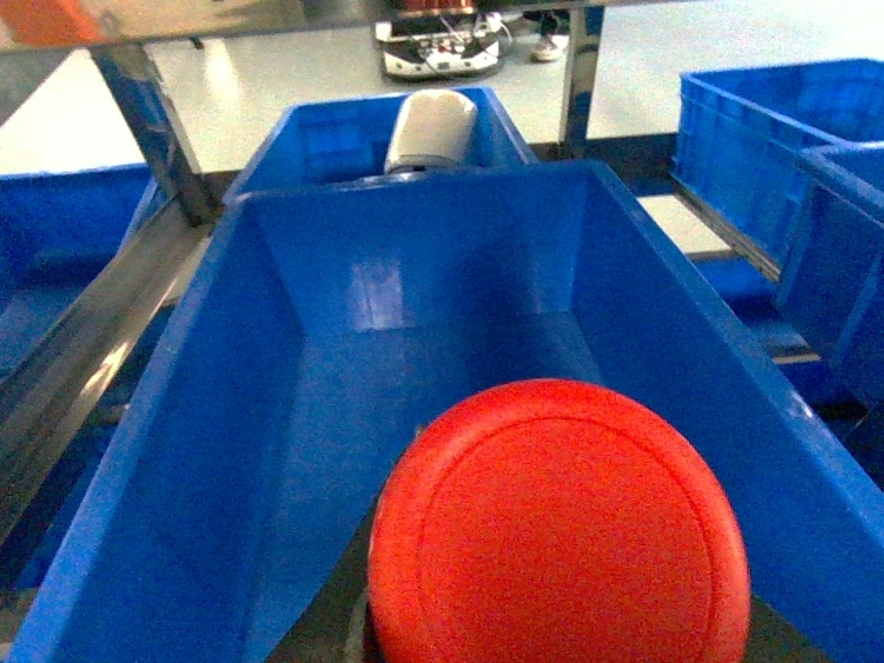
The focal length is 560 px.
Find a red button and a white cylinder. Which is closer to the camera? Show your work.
Red button: at (560, 531), depth: about 6.2 cm
White cylinder: at (431, 127), depth: about 83.7 cm
Depths: 6.2 < 83.7
Answer: red button
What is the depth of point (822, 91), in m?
0.955
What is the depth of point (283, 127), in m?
0.810
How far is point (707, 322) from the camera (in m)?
0.338
